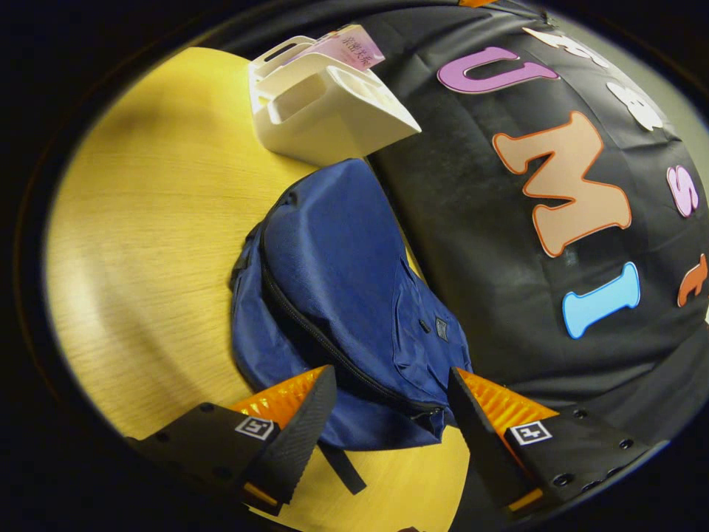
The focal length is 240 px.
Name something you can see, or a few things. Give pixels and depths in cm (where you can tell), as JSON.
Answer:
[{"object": "shelf", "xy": [323, 103], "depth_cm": 20.9}, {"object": "table", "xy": [149, 222]}, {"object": "bag", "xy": [356, 295]}]

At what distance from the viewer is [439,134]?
471mm

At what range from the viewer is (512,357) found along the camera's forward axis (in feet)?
1.617

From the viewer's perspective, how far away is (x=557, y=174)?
1.111ft

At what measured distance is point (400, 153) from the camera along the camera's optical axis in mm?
534

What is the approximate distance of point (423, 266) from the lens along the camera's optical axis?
570mm

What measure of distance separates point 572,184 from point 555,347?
19.04 inches

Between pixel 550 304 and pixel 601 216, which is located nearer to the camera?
pixel 601 216

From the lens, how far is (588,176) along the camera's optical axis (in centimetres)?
29.1

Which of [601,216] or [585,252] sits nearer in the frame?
[601,216]

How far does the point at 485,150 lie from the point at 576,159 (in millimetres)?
223

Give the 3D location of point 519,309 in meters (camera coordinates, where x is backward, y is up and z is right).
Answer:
(-0.470, -0.120, 0.398)

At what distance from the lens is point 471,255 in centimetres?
50.1

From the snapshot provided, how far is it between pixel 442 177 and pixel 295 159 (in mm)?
347

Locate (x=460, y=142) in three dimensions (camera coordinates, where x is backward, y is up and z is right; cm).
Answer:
(-45.0, 33.4, 23.1)

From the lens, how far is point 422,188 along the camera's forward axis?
1.728 ft

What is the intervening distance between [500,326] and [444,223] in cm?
32.8

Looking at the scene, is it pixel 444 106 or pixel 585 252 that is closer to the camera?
pixel 585 252
